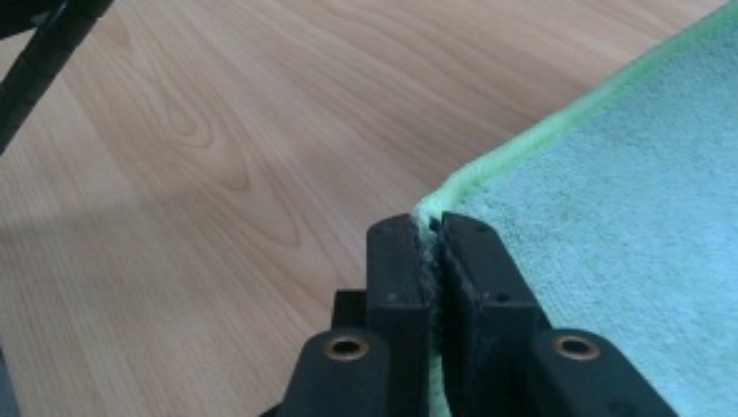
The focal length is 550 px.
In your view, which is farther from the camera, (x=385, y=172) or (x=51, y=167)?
(x=51, y=167)

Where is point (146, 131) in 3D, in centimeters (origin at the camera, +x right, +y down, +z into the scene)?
(-10.4, -3.6, 25.9)

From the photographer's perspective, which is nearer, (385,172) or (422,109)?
(385,172)

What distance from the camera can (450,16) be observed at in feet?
1.012

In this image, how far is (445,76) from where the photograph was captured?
0.268 metres

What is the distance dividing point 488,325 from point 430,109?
7.40 inches

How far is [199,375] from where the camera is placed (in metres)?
0.167

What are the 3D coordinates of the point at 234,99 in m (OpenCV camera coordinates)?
(-0.066, -0.053, 0.271)

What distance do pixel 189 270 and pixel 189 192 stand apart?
0.042m

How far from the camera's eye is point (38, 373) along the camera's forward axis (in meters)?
0.173

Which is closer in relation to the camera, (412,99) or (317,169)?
(317,169)

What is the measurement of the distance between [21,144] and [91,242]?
0.087m

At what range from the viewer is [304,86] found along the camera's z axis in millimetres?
272

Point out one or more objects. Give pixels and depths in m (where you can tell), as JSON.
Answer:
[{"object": "green cloth", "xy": [729, 217]}, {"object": "wooden tabletop", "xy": [264, 116], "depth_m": 0.259}]

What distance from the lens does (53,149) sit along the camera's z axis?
0.256 m

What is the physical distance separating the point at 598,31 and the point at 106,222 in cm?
25.3

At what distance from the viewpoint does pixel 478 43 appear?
286mm

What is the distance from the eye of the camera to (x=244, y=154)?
24.0 cm
